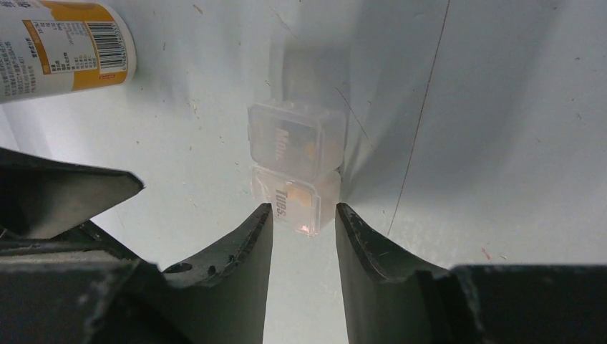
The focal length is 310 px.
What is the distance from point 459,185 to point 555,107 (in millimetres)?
40

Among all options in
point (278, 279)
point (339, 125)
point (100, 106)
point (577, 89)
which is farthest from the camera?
point (100, 106)

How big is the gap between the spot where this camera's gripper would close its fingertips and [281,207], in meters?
0.01

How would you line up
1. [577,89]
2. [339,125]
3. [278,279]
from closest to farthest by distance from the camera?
1. [577,89]
2. [339,125]
3. [278,279]

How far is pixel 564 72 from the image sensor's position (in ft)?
0.30

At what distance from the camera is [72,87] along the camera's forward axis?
174 millimetres

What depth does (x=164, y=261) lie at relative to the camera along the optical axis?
0.29m

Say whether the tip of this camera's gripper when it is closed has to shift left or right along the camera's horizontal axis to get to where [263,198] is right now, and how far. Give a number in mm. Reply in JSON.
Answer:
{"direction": "left", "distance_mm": 23}

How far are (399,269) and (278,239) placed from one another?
0.418 ft

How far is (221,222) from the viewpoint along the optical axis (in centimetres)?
21.5

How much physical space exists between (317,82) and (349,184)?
5.0 centimetres

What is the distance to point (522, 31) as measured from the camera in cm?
9.3

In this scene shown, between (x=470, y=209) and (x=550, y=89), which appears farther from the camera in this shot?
(x=470, y=209)

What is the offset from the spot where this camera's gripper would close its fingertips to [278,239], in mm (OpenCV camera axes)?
(-16, 23, 41)

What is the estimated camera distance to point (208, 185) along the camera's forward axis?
20.7 cm

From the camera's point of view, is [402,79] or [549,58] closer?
[549,58]

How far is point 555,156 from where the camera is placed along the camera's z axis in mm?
101

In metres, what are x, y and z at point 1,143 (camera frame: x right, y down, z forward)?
(-0.415, -0.040, 0.416)

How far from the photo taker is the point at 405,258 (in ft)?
0.27

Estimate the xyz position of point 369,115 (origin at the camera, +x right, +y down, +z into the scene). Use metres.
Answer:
(0.027, -0.024, 0.129)

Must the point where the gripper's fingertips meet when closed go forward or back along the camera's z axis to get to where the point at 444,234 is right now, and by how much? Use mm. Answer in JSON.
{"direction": "back", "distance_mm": 18}

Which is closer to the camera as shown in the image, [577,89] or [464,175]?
[577,89]

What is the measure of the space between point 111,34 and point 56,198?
9.9cm

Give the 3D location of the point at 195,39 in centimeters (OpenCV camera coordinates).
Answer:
(-6.0, -7.2, 16.4)

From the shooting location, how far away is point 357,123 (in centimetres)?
13.3

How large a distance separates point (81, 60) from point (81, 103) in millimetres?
110

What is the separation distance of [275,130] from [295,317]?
13.9cm
